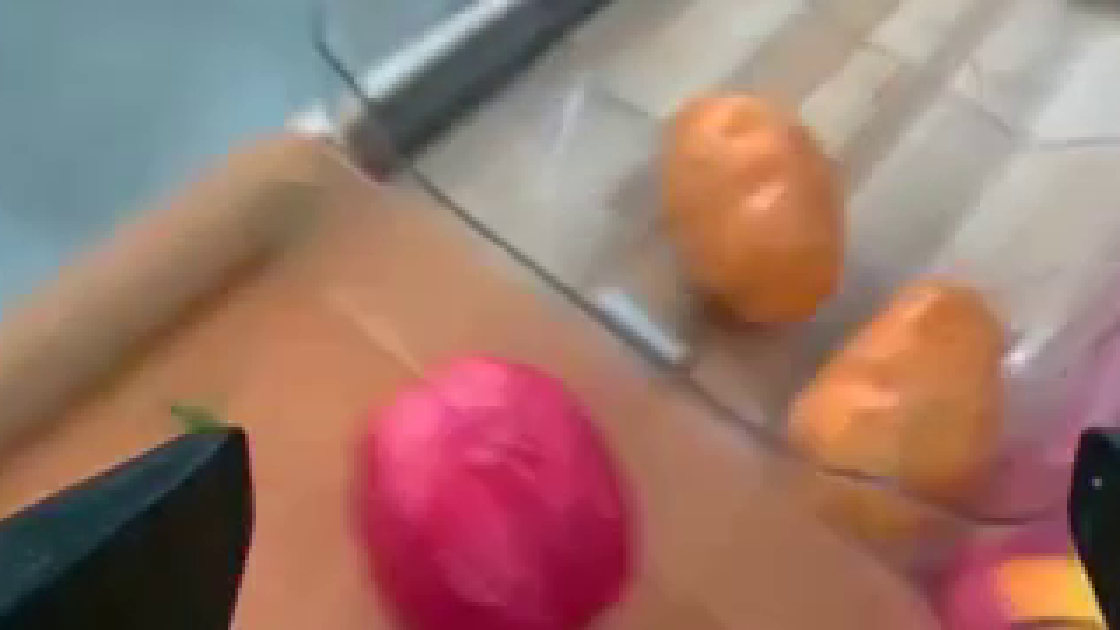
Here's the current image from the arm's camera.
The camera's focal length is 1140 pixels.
To widen the gap between the orange potato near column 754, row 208 and the red blob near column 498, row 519 by nudging only the red blob, which side of the red blob do you touch, left or right, in the camera's view? right
If the orange potato were pushed sideways until it fit snugly against the red blob, which way would it travel in the photo, left or right? left
